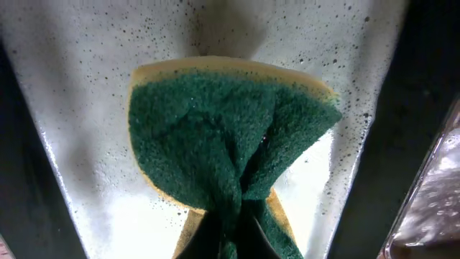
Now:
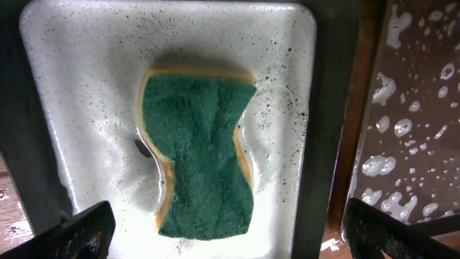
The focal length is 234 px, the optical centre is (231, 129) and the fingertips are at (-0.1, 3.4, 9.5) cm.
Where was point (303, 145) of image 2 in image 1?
[360, 152]
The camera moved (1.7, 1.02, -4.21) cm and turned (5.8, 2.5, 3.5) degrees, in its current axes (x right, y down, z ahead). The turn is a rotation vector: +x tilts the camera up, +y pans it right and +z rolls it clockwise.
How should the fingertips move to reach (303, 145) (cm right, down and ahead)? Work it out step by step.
In image 1: (360, 152)
Lens distortion: small
Without the rotation = (360, 152) rotated by (-5.8, -2.5, -3.5) degrees = (350, 168)
Disparity in x = 350 - 303 = 47 px
Pixels from centre = 350 - 231 = 119 px
Depth = (focal length · move right - pixels from centre · move ahead) / disparity = (234 · 1.7 - 119 · (-4.21)) / 47 = (397.8 - (-500.99)) / 47 = 898.79 / 47 = 19.1 cm
Right of the camera = (x - centre x) · depth / focal length = (303 - 231) · 19.1 / 234 = 5.9 cm
Down from the camera = (y - centre y) · depth / focal length = (145 - 129) · 19.1 / 234 = 1.3 cm
From the fingertips = (right, down, depth) - fingertips = (5.9, 1.3, 19.1) - (-0.1, 3.4, 9.5) = (6.0, -2.1, 9.6) cm
Between the fingers? no
